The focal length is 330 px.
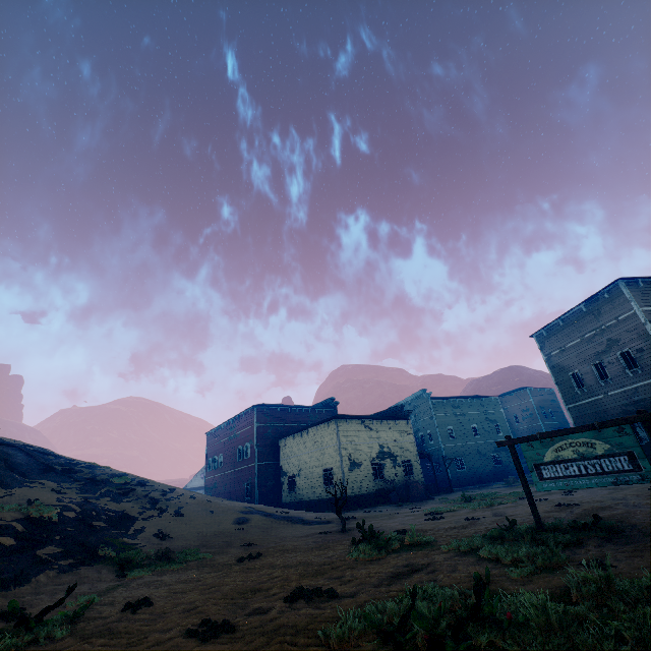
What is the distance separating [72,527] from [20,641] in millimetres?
8439

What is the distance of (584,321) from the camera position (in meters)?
22.9

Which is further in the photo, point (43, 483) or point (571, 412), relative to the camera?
point (571, 412)

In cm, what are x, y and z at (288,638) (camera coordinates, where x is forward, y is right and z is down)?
(396, -45, 380)

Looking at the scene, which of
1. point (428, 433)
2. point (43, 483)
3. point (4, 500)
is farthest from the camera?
point (428, 433)

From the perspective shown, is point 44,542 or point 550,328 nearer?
point 44,542

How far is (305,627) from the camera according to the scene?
4285 millimetres

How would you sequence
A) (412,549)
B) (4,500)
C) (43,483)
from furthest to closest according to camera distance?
(43,483), (4,500), (412,549)

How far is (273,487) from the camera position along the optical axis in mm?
34250

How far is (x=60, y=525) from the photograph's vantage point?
11523mm

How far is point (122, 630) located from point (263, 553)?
608 cm

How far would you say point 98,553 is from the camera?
10945mm

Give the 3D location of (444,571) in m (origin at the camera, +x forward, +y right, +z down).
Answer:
(5.98, 2.18, 4.51)

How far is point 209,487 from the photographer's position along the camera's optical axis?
143 feet

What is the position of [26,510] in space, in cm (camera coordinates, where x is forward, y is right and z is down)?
(1147, -1052, 650)

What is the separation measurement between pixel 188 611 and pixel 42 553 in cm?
771

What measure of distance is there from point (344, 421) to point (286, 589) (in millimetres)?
23325

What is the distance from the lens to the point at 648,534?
6609mm

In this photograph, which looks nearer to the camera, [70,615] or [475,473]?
[70,615]

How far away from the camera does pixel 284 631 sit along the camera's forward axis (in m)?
4.22

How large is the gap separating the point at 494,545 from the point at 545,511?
659 centimetres

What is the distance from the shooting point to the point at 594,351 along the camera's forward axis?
2231 cm

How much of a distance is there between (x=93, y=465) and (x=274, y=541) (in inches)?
584
